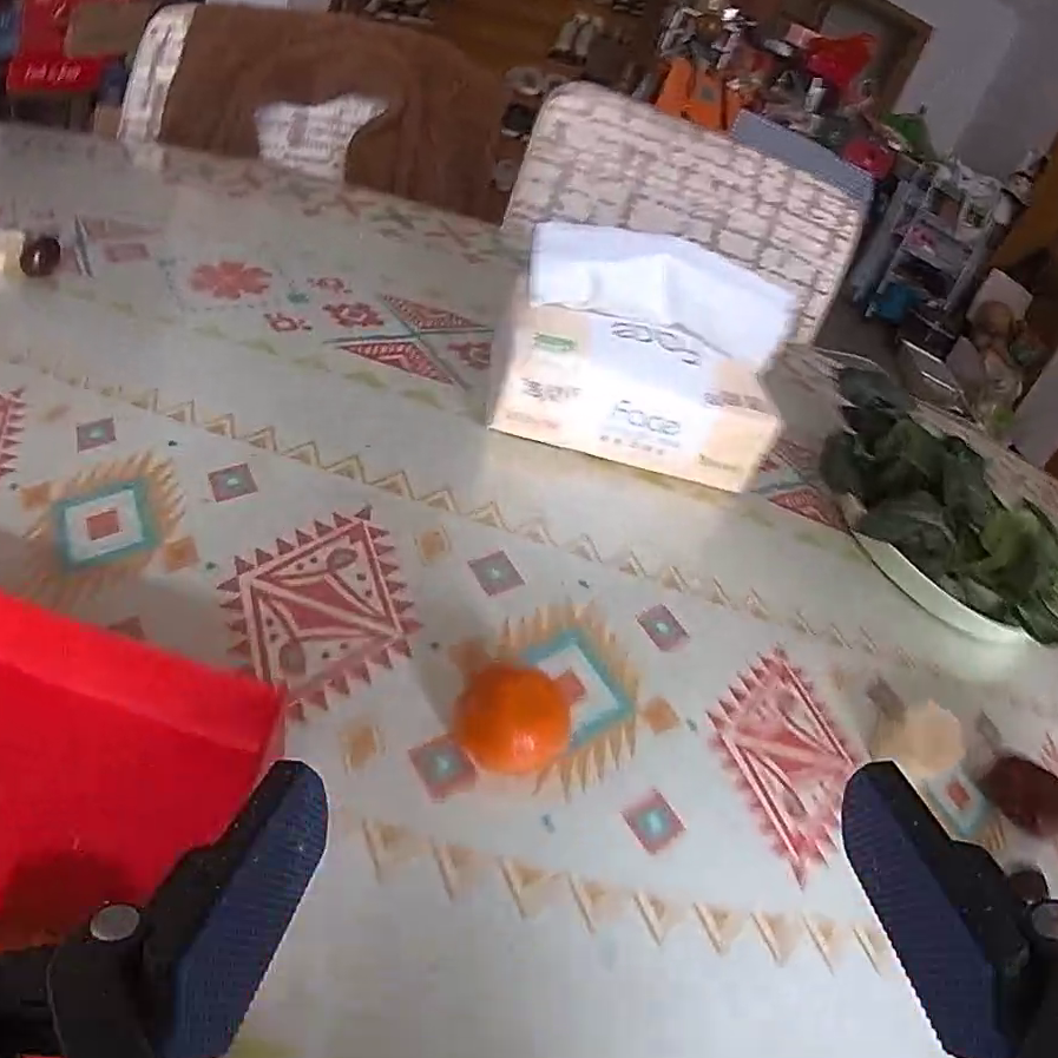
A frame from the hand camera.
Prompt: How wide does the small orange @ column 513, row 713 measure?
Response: about 3.5 centimetres

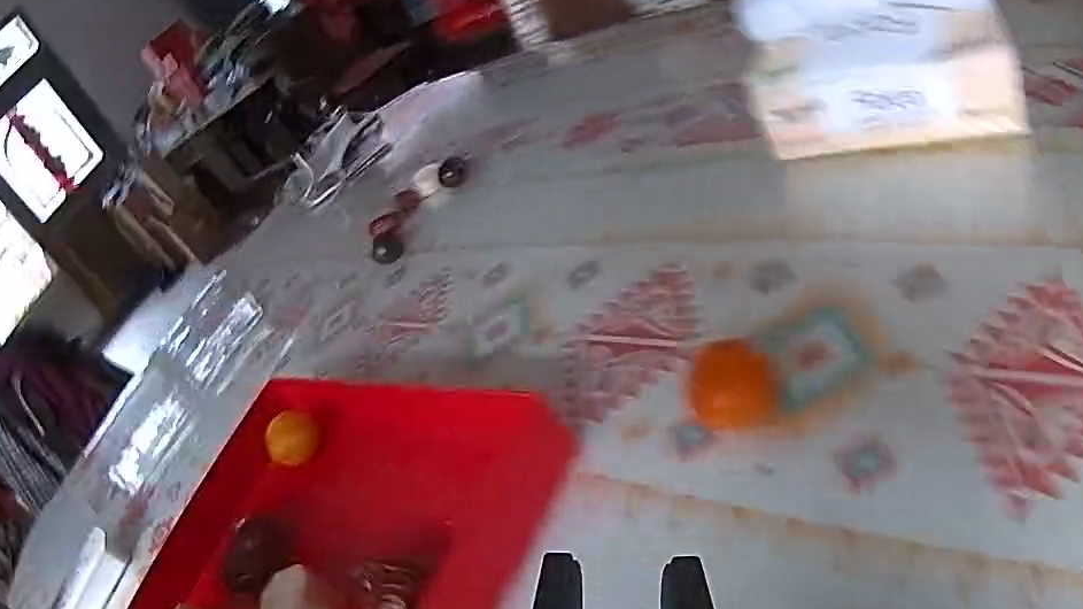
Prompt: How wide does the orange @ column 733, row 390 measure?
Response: about 3.4 centimetres

